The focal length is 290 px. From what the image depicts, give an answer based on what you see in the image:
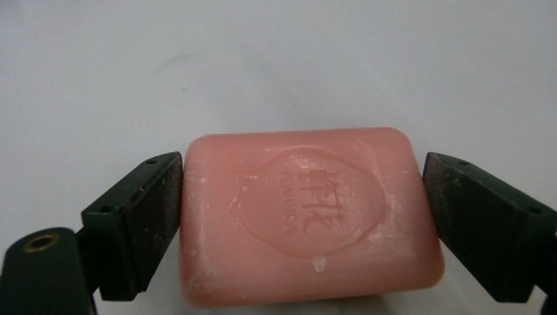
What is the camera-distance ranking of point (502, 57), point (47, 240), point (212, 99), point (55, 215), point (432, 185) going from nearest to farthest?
point (47, 240)
point (432, 185)
point (55, 215)
point (212, 99)
point (502, 57)

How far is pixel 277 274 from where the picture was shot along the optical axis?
0.07m

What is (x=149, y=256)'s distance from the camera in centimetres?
7.2

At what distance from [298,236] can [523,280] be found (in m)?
0.05

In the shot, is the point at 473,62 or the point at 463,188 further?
the point at 473,62

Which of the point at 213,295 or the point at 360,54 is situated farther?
the point at 360,54

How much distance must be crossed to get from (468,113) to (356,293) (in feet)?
0.37

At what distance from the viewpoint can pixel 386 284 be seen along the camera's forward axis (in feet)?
0.25

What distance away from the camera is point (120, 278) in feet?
0.21

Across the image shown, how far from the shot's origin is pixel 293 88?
140 mm

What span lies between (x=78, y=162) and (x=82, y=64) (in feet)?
0.18

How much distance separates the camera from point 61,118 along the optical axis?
0.416 feet

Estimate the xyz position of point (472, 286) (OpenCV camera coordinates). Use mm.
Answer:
(73, 49, 106)

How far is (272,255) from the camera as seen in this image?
0.250 ft

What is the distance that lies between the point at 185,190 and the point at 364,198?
0.05 meters

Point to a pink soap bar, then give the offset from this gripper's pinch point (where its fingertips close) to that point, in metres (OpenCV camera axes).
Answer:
(309, 217), offset (0.000, 0.010, -0.033)

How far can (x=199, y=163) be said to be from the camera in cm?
8.6

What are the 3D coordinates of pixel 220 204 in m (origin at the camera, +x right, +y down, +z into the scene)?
(-0.016, 0.013, 0.081)
